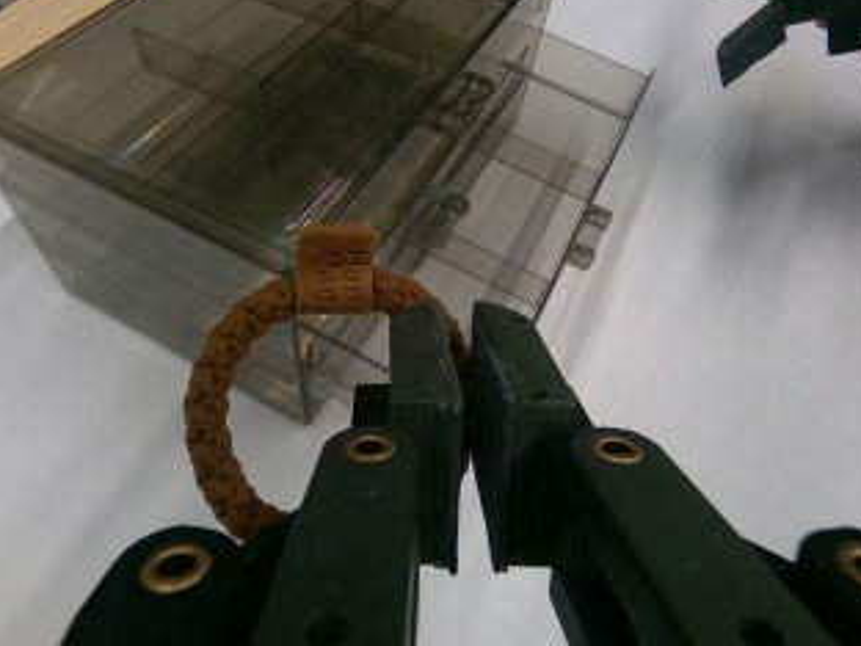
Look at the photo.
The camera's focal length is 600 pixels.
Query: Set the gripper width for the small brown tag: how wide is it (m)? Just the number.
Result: 0.012
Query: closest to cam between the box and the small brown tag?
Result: small brown tag
